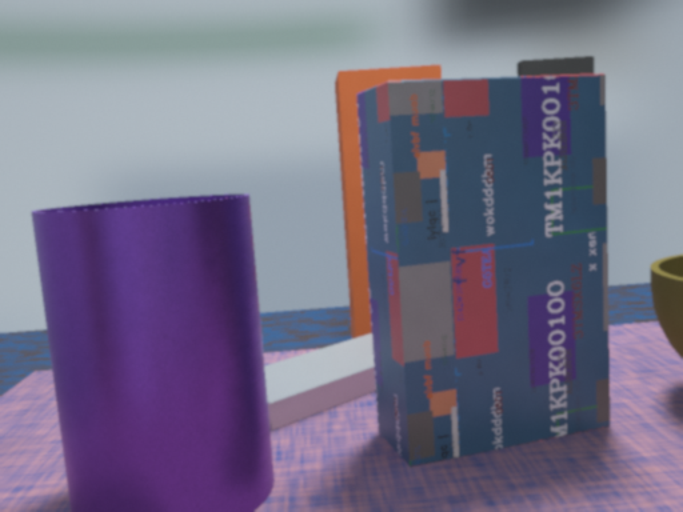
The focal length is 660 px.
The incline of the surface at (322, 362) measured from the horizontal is 0 degrees.
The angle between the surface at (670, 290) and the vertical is 1 degree.
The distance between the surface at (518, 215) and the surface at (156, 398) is 0.208 metres.
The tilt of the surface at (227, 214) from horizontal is 90 degrees.
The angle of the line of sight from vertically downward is 82 degrees.
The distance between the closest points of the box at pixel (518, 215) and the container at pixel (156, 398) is 0.070 metres.
